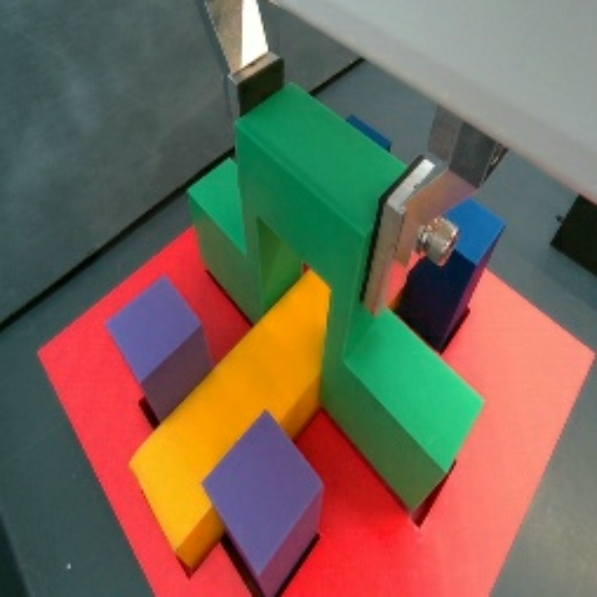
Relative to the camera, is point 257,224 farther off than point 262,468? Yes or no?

Yes

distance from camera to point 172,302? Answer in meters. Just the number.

0.159

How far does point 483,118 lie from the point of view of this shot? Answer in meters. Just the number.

0.065

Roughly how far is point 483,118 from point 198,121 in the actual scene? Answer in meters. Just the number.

0.338

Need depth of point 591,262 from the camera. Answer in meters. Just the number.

0.308

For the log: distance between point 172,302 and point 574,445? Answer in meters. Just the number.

0.261

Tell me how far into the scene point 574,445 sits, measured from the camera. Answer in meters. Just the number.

0.243

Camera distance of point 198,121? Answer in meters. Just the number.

0.358

